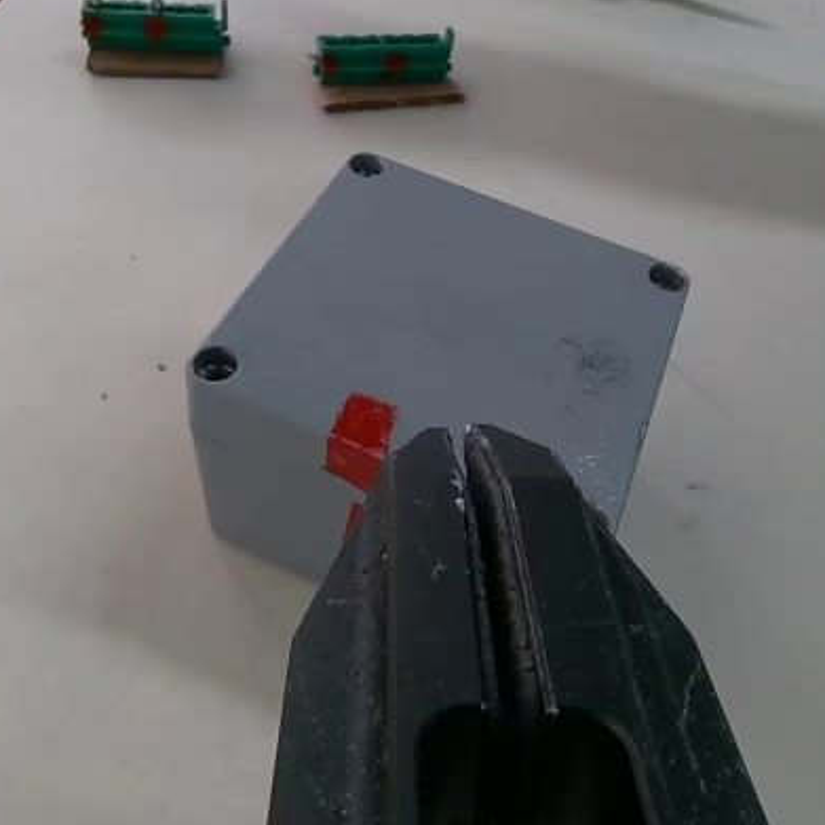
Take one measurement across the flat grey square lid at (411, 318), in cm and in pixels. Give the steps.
Physical size ~ 7.5 cm
Edges: (261, 273), (655, 392)
Size in pixels = sqrt((655 - 261)**2 + (392 - 273)**2) = 412 px
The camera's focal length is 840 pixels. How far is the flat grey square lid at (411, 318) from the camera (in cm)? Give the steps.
Depth = focal length * physical size / size in pixels = 840 * 7.5 / 412 = 15.3 cm
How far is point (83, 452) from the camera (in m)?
0.193
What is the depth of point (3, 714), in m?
0.158
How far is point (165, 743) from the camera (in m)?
0.158
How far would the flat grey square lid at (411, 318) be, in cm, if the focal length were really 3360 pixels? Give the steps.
Depth = focal length * physical size / size in pixels = 3360 * 7.5 / 412 = 61.2 cm
